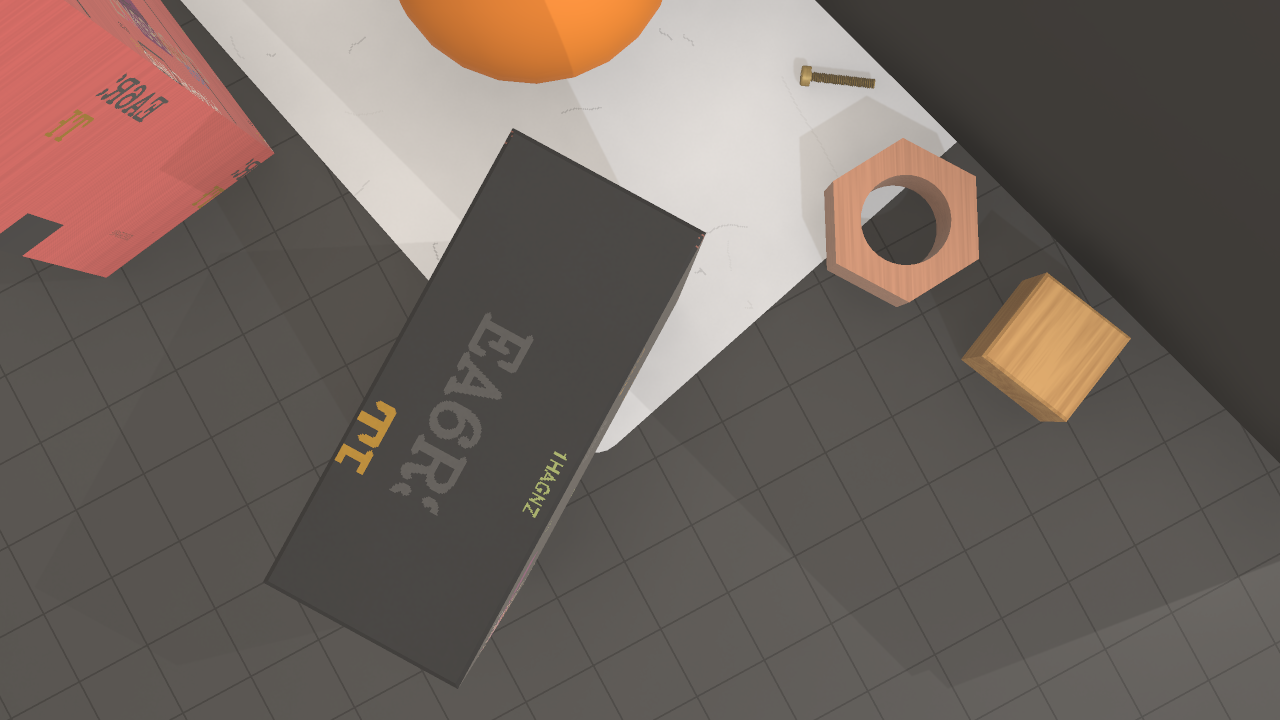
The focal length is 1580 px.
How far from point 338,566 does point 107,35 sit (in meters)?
0.115

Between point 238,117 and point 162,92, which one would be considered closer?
point 162,92

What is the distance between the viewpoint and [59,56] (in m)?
0.299

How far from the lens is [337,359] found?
0.444 meters

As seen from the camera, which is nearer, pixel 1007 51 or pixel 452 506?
pixel 452 506

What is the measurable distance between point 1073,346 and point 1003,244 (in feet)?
0.140

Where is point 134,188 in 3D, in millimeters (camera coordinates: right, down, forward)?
(-126, -43, 393)

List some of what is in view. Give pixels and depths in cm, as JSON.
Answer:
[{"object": "nut", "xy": [946, 207], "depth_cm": 42.9}, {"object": "cube", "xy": [1046, 348], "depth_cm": 41.7}]

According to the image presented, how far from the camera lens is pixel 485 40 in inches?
15.48

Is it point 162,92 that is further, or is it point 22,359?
point 22,359

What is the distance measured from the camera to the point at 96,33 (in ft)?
0.986

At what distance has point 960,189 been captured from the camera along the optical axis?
426mm

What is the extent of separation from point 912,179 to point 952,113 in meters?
0.021

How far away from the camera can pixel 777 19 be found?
0.447 meters

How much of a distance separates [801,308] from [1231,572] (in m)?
0.142

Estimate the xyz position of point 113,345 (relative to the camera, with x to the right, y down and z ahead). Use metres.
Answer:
(-0.148, -0.004, 0.444)

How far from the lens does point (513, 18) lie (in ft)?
1.267

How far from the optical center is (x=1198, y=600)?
44.4cm
